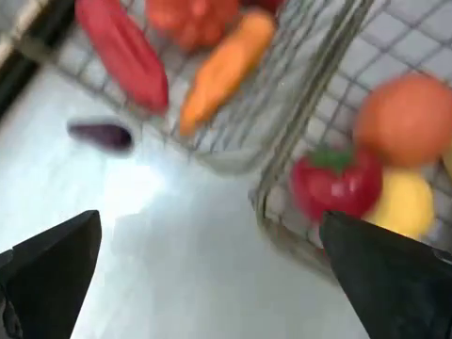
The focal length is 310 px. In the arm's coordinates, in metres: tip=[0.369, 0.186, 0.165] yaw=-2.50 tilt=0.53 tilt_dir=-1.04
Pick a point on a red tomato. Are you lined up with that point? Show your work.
Red tomato: at (335, 174)
Going straight down, the gripper lands at: (183, 226)
Offset right in the picture ≈ 0.108 m
Offset up in the picture ≈ 0.037 m
Picture right, in the arm's axes = (cos(yaw), sin(yaw)) = (cos(-2.50), sin(-2.50)) = (-0.801, -0.598)
Picture up, in the arm's axes = (-sin(yaw), cos(yaw)) = (0.598, -0.801)
Move = offset right × picture right + offset up × picture up = 0.108 × (-0.801, -0.598) + 0.037 × (0.598, -0.801) = (-0.064, -0.094) m
Goal = tip + move = (0.369, 0.186) + (-0.064, -0.094) = (0.305, 0.092) m
Distance to move = √((-0.064)² + (-0.094)²) = 0.114 m
Lined up (within 0.02 m)? 0.114 ≥ 0.02, so no
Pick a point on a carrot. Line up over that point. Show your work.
Carrot: at (234, 59)
Going straight down, the gripper lands at: (183, 226)
Offset right in the picture ≈ 0.041 m
Offset up in the picture ≈ 0.139 m
Picture right, in the arm's axes = (cos(yaw), sin(yaw)) = (cos(-2.50), sin(-2.50)) = (-0.801, -0.598)
Picture up, in the arm's axes = (-sin(yaw), cos(yaw)) = (0.598, -0.801)
Move = offset right × picture right + offset up × picture up = 0.041 × (-0.801, -0.598) + 0.139 × (0.598, -0.801) = (0.050, -0.136) m
Goal = tip + move = (0.369, 0.186) + (0.050, -0.136) = (0.419, 0.050) m
Distance to move = √(0.050² + (-0.136)²) = 0.145 m
Already lined up (within 0.02 m)? 0.145 ≥ 0.02, so no
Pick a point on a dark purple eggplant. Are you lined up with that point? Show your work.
Dark purple eggplant: at (109, 136)
Going straight down, the gripper lands at: (183, 226)
Offset right in the picture ≈ -0.065 m
Offset up in the picture ≈ 0.076 m
Picture right, in the arm's axes = (cos(yaw), sin(yaw)) = (cos(-2.50), sin(-2.50)) = (-0.801, -0.598)
Picture up, in the arm's axes = (-sin(yaw), cos(yaw)) = (0.598, -0.801)
Move = offset right × picture right + offset up × picture up = -0.065 × (-0.801, -0.598) + 0.076 × (0.598, -0.801) = (0.098, -0.022) m
Goal = tip + move = (0.369, 0.186) + (0.098, -0.022) = (0.467, 0.164) m
Distance to move = √(0.098² + (-0.022)²) = 0.100 m
Lined up (within 0.02 m)? 0.100 ≥ 0.02, so no
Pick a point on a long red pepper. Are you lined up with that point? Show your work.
Long red pepper: at (133, 64)
Going straight down, the gripper lands at: (183, 226)
Offset right in the picture ≈ -0.044 m
Offset up in the picture ≈ 0.133 m
Picture right, in the arm's axes = (cos(yaw), sin(yaw)) = (cos(-2.50), sin(-2.50)) = (-0.801, -0.598)
Picture up, in the arm's axes = (-sin(yaw), cos(yaw)) = (0.598, -0.801)
Move = offset right × picture right + offset up × picture up = -0.044 × (-0.801, -0.598) + 0.133 × (0.598, -0.801) = (0.115, -0.080) m
Goal = tip + move = (0.369, 0.186) + (0.115, -0.080) = (0.484, 0.106) m
Distance to move = √(0.115² + (-0.080)²) = 0.140 m
Lined up (within 0.02 m)? 0.140 ≥ 0.02, so no
